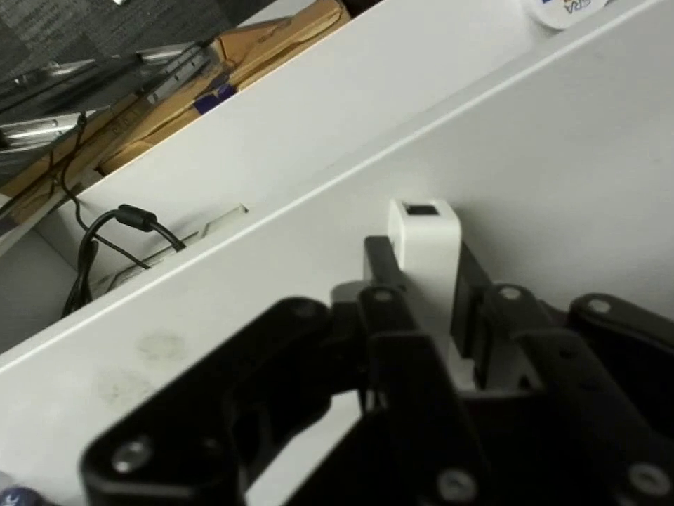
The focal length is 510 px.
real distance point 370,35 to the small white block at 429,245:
13.4 inches
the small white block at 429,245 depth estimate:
5.8 inches
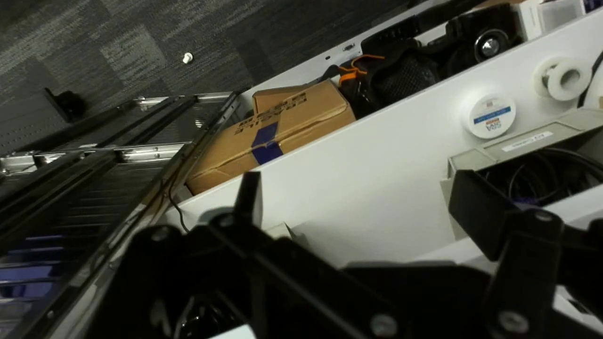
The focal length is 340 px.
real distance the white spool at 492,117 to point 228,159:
17.0 inches
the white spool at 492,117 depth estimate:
18.6 inches
